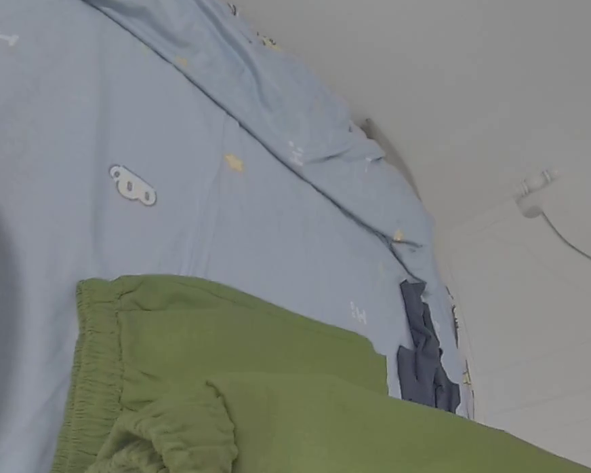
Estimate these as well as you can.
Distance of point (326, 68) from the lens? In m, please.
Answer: That's 1.539 metres.
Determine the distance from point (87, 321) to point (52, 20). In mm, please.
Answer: I get 381 millimetres.
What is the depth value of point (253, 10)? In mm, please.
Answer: About 1355 millimetres.
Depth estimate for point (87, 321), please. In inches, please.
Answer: Roughly 7.5 inches from the viewpoint.
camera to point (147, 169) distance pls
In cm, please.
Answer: Around 33.1 centimetres.
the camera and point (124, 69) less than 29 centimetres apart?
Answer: Nope.
